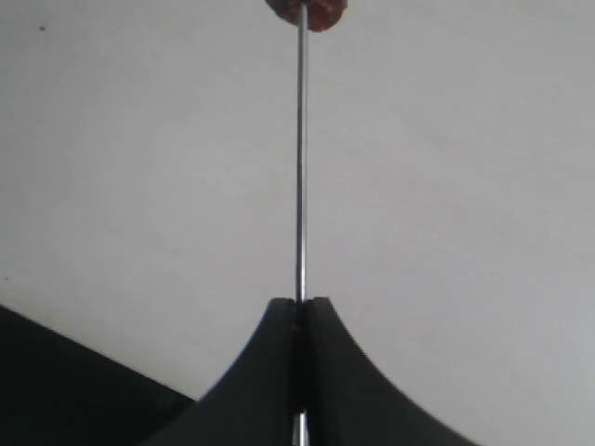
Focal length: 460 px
Input: Estimate how far from the lens the surface at x=59, y=111 is. Round it. Reply in plain English.
Output: From where the picture was taken, the surface at x=59, y=111 is about 28 centimeters away.
Input: Please verify whether the lens is less than 20 centimeters from the surface at x=373, y=286. Return a boolean.
Output: false
Input: Checking: how far is the surface at x=59, y=111 from the surface at x=550, y=275? Round it. Reply in plain English.
Output: Measured point to point, the surface at x=59, y=111 and the surface at x=550, y=275 are 30 centimeters apart.
Input: How far is the surface at x=267, y=20 away from the surface at x=230, y=393? Round it. Reply in plain English.
Output: Measured in 3D, the distance from the surface at x=267, y=20 to the surface at x=230, y=393 is 24 centimeters.
Input: Calculate the distance from the surface at x=91, y=17 to the surface at x=373, y=286. Round it. Reply in plain English.
Output: The estimated distance from the surface at x=373, y=286 to the surface at x=91, y=17 is 23 centimeters.
Input: Can you see whether the surface at x=267, y=20 or the surface at x=230, y=393 is farther from the camera? Reply in plain English.
Output: Comparing how far the surface at x=267, y=20 and the surface at x=230, y=393 are from the camera, the farther is the surface at x=267, y=20.
